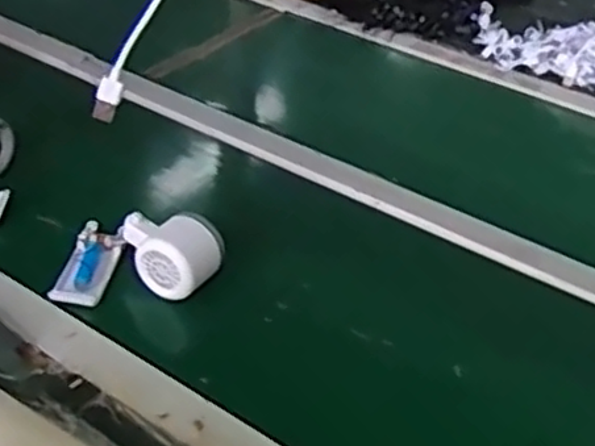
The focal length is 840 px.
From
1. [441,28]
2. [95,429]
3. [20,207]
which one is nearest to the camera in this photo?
[95,429]

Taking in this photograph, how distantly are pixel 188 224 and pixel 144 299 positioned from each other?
0.088m

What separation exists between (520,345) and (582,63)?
44.9 cm

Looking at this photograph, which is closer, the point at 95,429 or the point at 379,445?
the point at 95,429

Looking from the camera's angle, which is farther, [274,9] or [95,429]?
[274,9]

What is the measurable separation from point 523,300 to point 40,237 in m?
0.443

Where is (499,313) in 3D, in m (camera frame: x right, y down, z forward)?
(0.181, 0.081, 0.768)

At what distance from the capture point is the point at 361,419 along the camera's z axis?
0.773 metres

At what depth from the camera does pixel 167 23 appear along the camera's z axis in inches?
47.90

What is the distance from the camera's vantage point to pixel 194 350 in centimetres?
71.3

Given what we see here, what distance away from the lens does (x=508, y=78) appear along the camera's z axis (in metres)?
1.081

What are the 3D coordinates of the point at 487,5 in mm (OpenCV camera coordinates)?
(273, -313, 1223)

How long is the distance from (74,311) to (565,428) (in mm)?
454

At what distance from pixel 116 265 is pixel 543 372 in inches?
15.61

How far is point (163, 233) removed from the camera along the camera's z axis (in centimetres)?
68.0

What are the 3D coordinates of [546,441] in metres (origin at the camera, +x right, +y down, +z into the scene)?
(0.228, 0.200, 0.789)

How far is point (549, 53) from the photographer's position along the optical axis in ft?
3.600

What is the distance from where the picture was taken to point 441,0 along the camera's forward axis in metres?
1.216

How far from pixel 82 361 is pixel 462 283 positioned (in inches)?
13.24

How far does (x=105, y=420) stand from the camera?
586 millimetres

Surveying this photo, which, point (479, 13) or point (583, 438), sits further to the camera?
point (479, 13)

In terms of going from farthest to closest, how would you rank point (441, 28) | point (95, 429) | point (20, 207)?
point (441, 28) → point (20, 207) → point (95, 429)

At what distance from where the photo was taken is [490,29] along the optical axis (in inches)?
45.86
